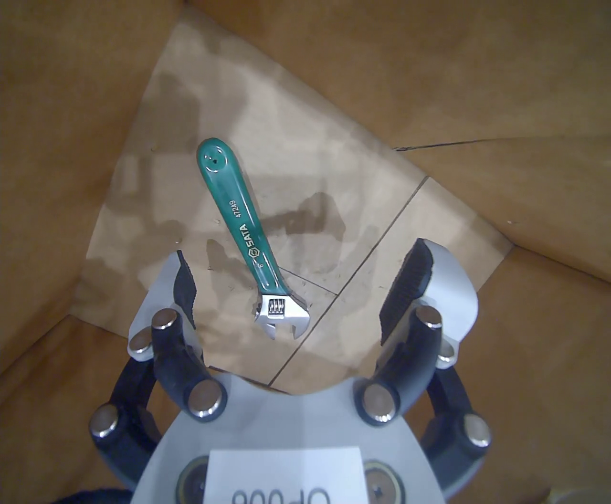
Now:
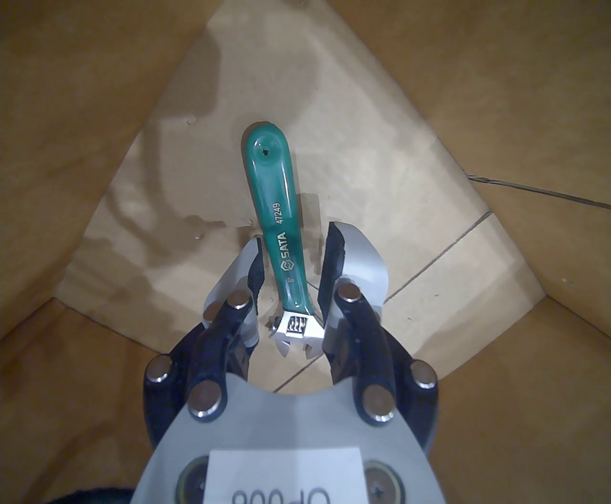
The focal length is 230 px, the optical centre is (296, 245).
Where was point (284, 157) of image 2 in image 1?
[231, 163]
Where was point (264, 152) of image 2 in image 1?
[214, 161]
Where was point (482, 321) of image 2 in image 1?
hidden
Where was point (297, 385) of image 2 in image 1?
[295, 369]
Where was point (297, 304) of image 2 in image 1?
[270, 287]
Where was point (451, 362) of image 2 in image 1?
hidden
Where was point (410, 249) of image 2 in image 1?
[363, 221]
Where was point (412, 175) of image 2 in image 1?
[345, 157]
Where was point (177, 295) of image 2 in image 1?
hidden
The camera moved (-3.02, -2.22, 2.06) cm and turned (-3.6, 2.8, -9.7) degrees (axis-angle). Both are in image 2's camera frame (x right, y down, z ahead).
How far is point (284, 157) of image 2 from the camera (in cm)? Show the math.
Match in image 1: (231, 163)
Lens distortion: small
Without the rotation = (231, 163) rotated by (3.6, -2.8, 9.7) degrees = (234, 134)
Parallax in x = 234 - 284 = -50 px
Pixels from centre = 234 - 296 = -62 px
Depth = (focal length · move right - pixels from centre · move ahead) / parallax = (230 · (-3.02) - (-62) · 2.06) / (-50) = (-694.6 - (-127.72)) / (-50) = -566.88 / (-50) = 11.3 cm
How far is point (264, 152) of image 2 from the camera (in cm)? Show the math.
Match in image 1: (214, 161)
Lens distortion: small
Without the rotation = (214, 161) rotated by (3.6, -2.8, 9.7) degrees = (216, 128)
Parallax in x = 216 - 264 = -48 px
Pixels from centre = 216 - 296 = -80 px
Depth = (focal length · move right - pixels from centre · move ahead) / parallax = (230 · (-3.02) - (-80) · 2.06) / (-48) = (-694.6 - (-164.8)) / (-48) = -529.8 / (-48) = 11.0 cm
